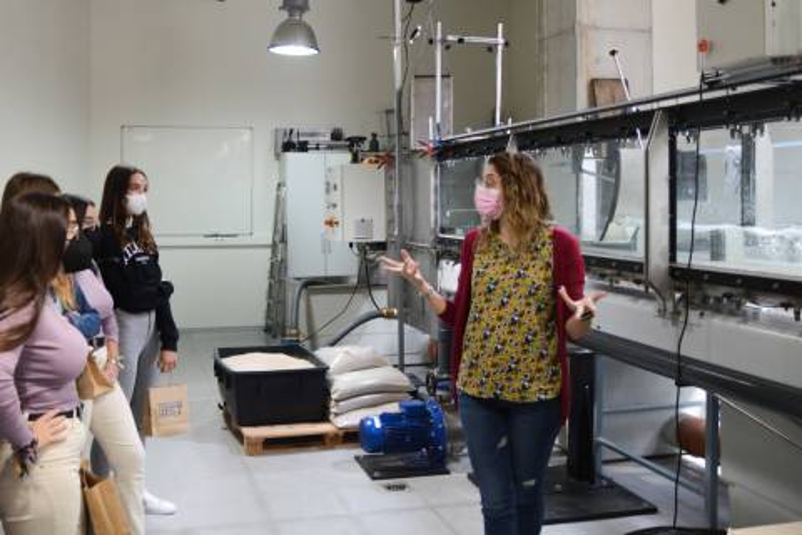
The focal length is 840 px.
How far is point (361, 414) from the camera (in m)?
4.56
